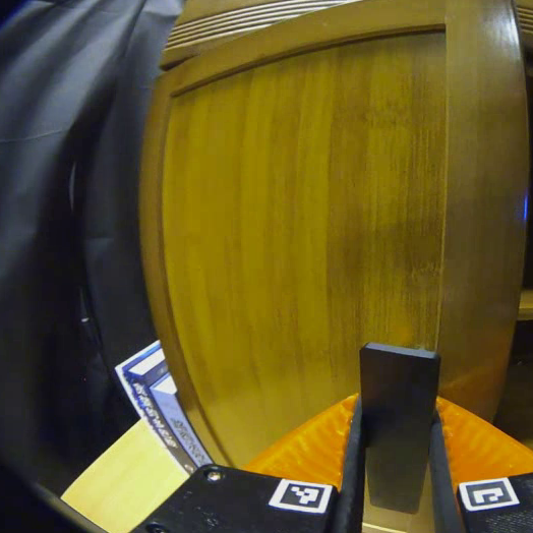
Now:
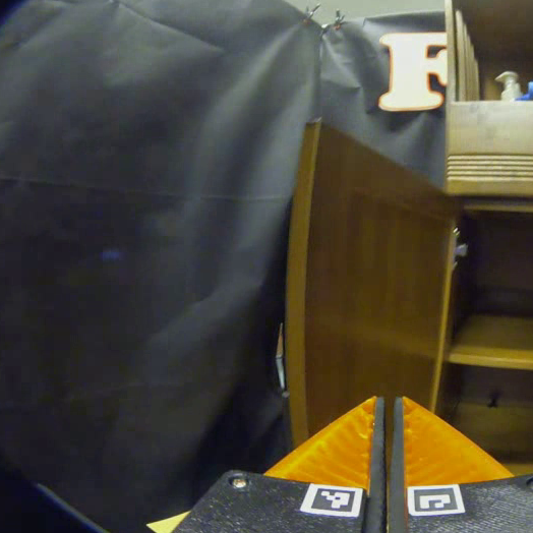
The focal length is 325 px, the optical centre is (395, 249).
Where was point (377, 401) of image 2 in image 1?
moved
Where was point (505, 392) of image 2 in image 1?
hidden
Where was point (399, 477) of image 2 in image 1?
on the gripper
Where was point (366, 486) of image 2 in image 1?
on the gripper
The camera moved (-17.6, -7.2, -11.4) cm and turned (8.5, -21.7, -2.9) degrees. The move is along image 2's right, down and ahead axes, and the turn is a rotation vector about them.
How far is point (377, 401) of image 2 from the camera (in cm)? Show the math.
Same point in image 1: it moved, so can't triangulate
Estimated depth ≈ 13.4 cm
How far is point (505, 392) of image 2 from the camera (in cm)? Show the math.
Same point in image 1: hidden, so can't triangulate
Estimated depth ≈ 68.7 cm
